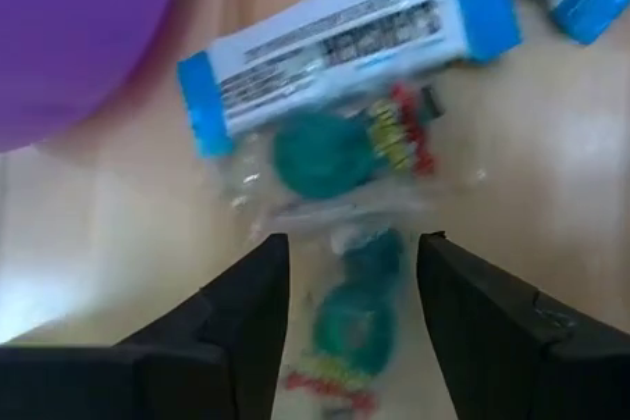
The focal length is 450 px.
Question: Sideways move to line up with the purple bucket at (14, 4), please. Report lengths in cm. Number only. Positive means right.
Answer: -7.1

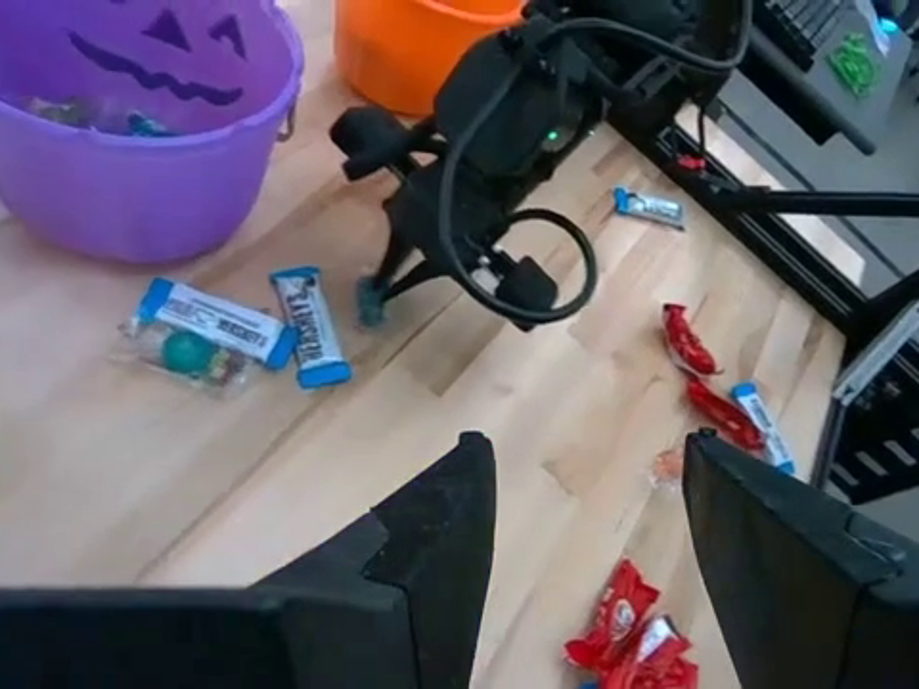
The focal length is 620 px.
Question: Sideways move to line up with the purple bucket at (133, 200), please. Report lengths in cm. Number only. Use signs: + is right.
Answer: -22.3

